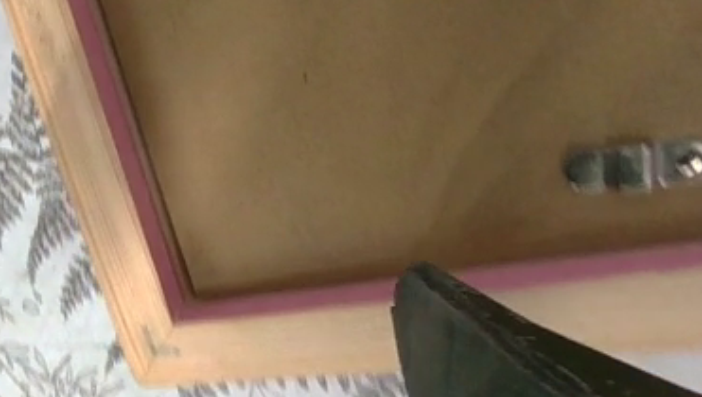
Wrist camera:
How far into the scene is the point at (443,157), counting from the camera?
16.0 cm

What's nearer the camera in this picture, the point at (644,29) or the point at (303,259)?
The point at (644,29)

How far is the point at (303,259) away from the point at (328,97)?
3.5 cm

